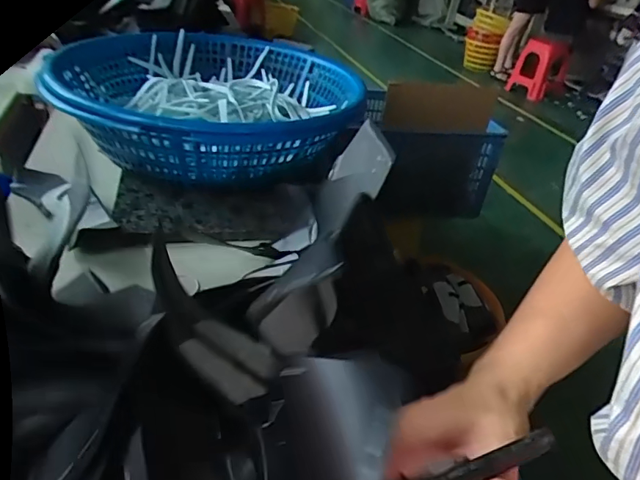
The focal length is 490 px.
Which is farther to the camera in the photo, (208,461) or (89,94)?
(89,94)

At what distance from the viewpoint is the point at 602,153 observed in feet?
0.927

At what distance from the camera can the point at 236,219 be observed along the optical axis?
0.748 m

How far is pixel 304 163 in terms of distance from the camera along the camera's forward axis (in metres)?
0.817

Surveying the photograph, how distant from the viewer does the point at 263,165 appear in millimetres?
774

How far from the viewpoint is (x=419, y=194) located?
149.5 centimetres

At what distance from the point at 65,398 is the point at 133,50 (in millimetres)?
902

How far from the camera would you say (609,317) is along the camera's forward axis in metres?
0.317

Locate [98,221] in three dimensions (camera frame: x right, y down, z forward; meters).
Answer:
(-0.312, -0.026, 0.695)

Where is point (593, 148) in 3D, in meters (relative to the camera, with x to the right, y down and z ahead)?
(0.157, -0.053, 0.284)

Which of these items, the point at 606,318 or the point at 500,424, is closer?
the point at 500,424

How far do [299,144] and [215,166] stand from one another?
0.132 metres

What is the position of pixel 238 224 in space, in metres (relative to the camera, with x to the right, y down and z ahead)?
(-0.121, -0.024, 0.739)

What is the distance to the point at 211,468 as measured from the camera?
0.300 metres

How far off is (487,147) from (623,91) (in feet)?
4.243

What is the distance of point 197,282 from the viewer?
2.116ft

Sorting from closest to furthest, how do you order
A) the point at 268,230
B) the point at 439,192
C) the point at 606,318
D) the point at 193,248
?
the point at 606,318 → the point at 193,248 → the point at 268,230 → the point at 439,192

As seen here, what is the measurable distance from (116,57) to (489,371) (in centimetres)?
96.9

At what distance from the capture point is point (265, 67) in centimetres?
109.0

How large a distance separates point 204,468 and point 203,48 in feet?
3.390

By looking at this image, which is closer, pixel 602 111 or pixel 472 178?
pixel 602 111

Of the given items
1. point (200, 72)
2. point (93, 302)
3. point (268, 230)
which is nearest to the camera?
point (93, 302)

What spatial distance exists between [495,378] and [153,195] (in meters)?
0.633
